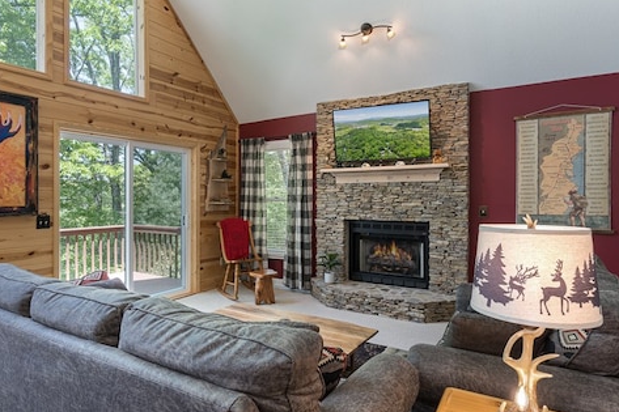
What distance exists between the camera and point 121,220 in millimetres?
4412

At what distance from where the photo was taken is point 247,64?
208 inches

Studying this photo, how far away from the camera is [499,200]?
4546 millimetres

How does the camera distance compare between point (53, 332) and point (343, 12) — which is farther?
point (343, 12)

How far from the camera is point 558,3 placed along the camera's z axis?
145 inches

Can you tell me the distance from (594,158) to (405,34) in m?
2.23

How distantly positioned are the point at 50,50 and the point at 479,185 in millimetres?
4639

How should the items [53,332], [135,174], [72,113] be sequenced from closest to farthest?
1. [53,332]
2. [72,113]
3. [135,174]

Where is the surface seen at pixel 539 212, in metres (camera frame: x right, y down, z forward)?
(2.38, 0.07, 4.34)

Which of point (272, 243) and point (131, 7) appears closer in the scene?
point (131, 7)

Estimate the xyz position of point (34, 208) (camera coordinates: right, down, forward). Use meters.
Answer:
(-2.53, 0.02, 3.54)

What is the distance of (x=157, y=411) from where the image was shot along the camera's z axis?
3.30ft

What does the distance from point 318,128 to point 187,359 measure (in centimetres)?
465

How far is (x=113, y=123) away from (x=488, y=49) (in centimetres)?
400

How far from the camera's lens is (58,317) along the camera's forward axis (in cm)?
136

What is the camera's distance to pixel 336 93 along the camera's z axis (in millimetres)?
5227

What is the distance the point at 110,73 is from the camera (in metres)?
4.38

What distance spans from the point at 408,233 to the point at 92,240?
143 inches

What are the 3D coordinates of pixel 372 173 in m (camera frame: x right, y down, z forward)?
(0.77, -0.41, 5.09)

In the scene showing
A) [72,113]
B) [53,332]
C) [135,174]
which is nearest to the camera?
[53,332]

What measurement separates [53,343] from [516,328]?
5.98ft

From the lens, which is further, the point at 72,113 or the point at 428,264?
the point at 428,264

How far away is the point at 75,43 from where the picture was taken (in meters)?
4.04
